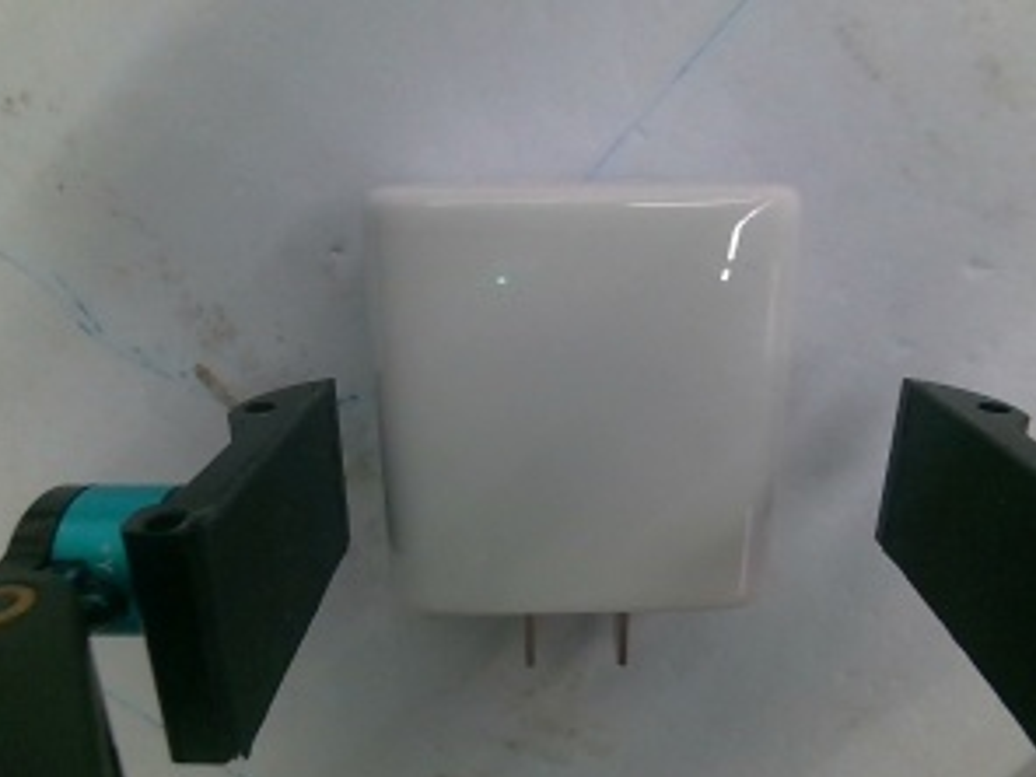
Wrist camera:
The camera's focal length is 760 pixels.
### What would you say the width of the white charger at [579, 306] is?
About 43mm across.

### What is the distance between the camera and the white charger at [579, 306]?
Approximately 78mm.

